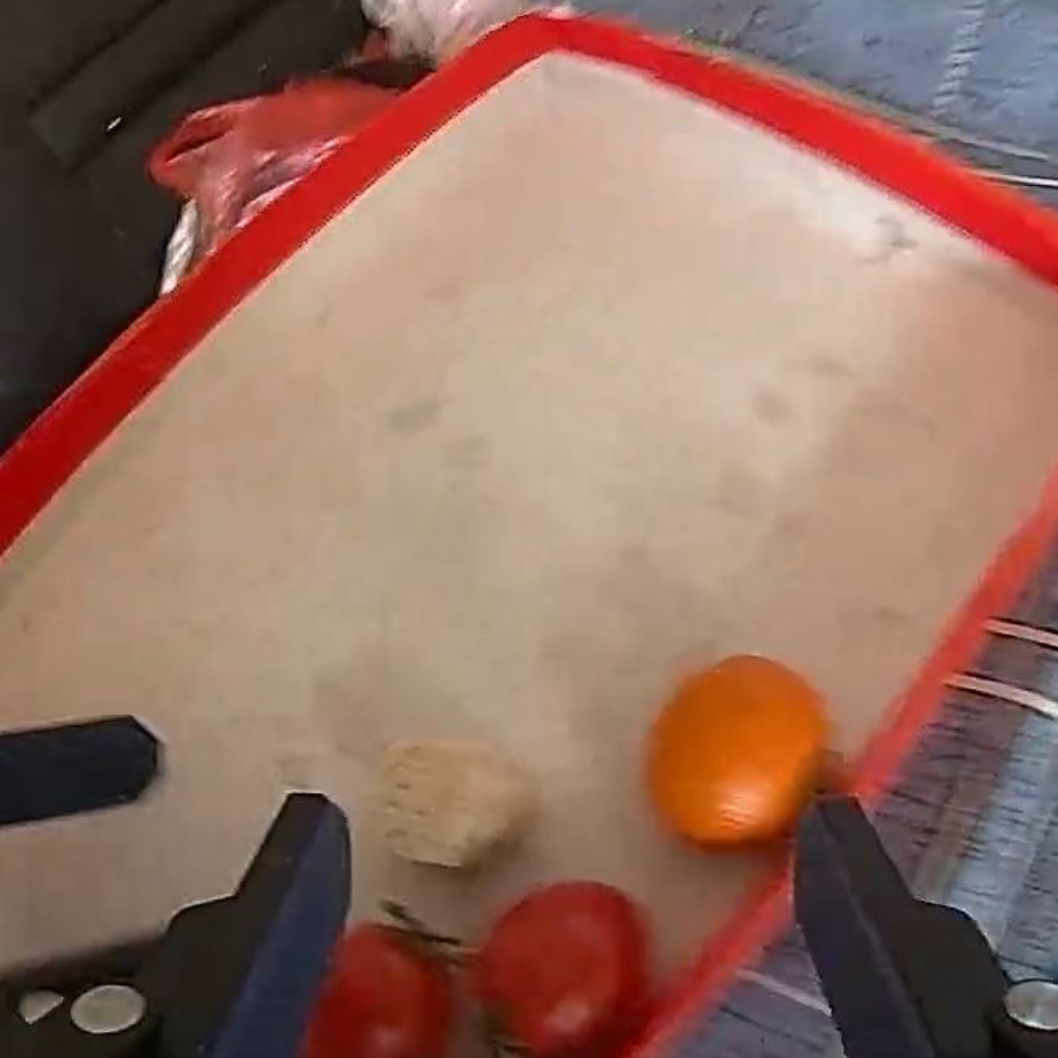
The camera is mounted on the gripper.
* **breadth of the tan chunk at column 455, row 800 (cm):** 2.9
* **the red cherry tomato at column 374, row 1031 depth (cm):** 15.1
